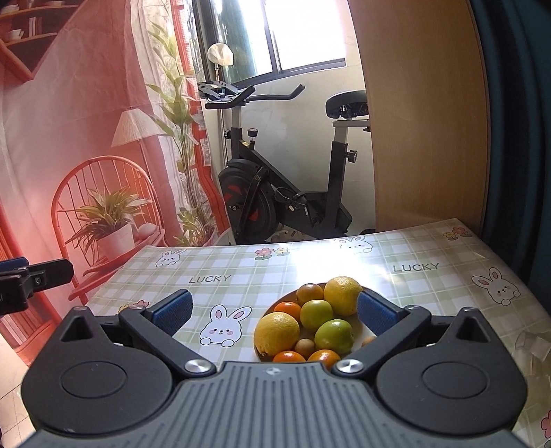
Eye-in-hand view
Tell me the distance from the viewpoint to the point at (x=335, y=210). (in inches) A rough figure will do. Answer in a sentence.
From where the picture was taken, the point at (x=335, y=210) is about 44 inches away.
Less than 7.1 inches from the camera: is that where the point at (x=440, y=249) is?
no
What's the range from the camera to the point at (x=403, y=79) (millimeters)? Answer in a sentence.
The z-distance from the camera to the point at (x=403, y=79) is 475 millimeters.
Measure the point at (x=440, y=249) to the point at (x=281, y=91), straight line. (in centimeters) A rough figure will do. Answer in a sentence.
Going straight from the point at (x=440, y=249) to the point at (x=281, y=91) covers 120 centimeters.
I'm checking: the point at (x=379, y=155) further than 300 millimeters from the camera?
yes
